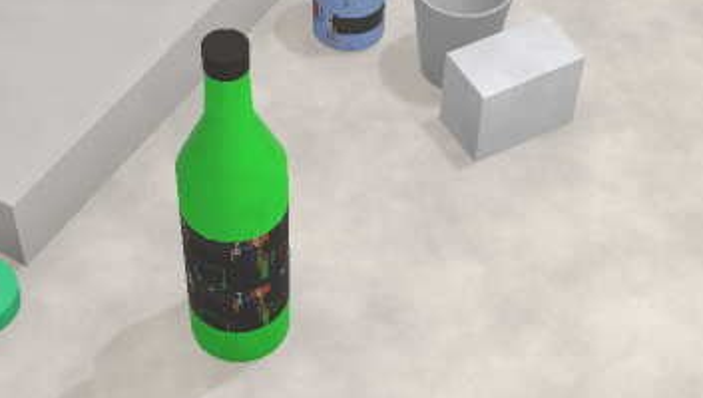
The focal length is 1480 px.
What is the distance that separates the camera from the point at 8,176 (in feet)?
4.035

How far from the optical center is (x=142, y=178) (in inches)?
48.65

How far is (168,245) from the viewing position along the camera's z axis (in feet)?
3.913

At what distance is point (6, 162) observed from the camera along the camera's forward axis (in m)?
1.239

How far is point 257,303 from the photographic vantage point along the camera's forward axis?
1071 mm

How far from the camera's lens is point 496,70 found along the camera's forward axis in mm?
1210

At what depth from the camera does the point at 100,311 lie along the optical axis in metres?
1.152

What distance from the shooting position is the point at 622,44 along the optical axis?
1.348m

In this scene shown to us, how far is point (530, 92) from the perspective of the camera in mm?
1220
